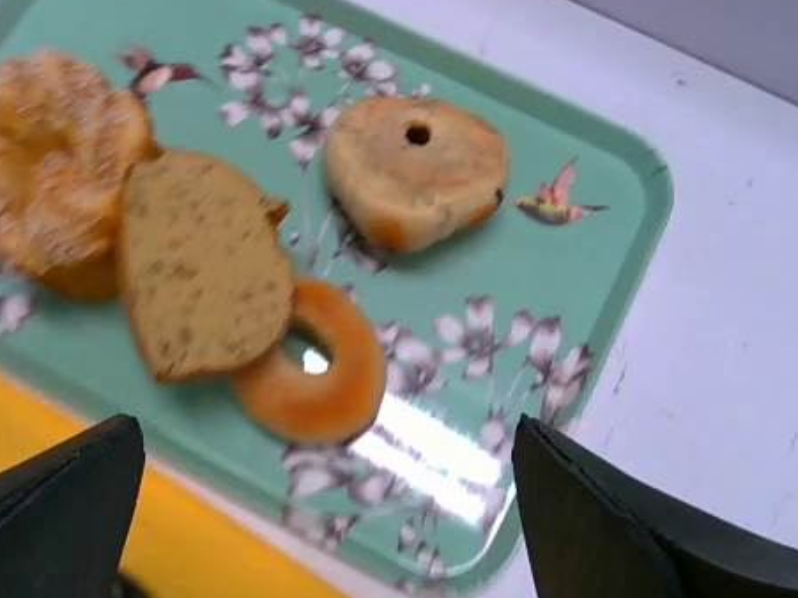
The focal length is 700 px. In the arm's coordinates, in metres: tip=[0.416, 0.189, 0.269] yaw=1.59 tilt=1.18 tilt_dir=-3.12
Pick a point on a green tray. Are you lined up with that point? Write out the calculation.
Green tray: at (506, 324)
Spot straight below the gripper: (343, 515)
Gap right in the image: about 0.095 m
Gap up in the image: about 0.111 m
Image right, in the arm's axes = (cos(yaw), sin(yaw)) = (cos(1.59), sin(1.59)) = (-0.019, 1.000)
Image up, in the arm's axes = (-sin(yaw), cos(yaw)) = (-1.000, -0.019)
Move = gap right * image right + gap up * image up = 0.095 * (-0.019, 1.000) + 0.111 * (-1.000, -0.019) = (-0.113, 0.093) m
Goal = tip + move = (0.416, 0.189) + (-0.113, 0.093) = (0.303, 0.282) m
Distance to move = sqrt((-0.113)^2 + 0.093^2) = 0.146 m
Lined up (within 0.02 m)? 0.146 >= 0.02, so no
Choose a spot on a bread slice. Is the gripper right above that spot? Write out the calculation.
Bread slice: at (204, 266)
Spot straight below the gripper: (343, 515)
Gap right in the image: about -0.069 m
Gap up in the image: about 0.112 m
Image right, in the arm's axes = (cos(yaw), sin(yaw)) = (cos(1.59), sin(1.59)) = (-0.019, 1.000)
Image up, in the arm's axes = (-sin(yaw), cos(yaw)) = (-1.000, -0.019)
Move = gap right * image right + gap up * image up = -0.069 * (-0.019, 1.000) + 0.112 * (-1.000, -0.019) = (-0.111, -0.071) m
Goal = tip + move = (0.416, 0.189) + (-0.111, -0.071) = (0.305, 0.118) m
Distance to move = sqrt((-0.111)^2 + (-0.071)^2) = 0.132 m
Lined up (within 0.02 m)? 0.132 >= 0.02, so no
